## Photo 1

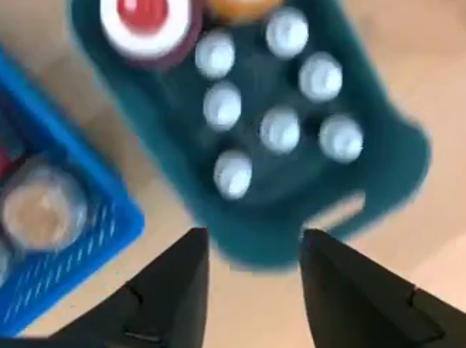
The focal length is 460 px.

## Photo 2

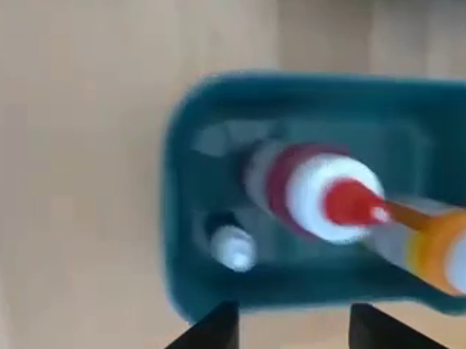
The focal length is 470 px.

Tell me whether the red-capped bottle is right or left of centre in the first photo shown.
Left.
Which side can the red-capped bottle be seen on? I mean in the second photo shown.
Right.
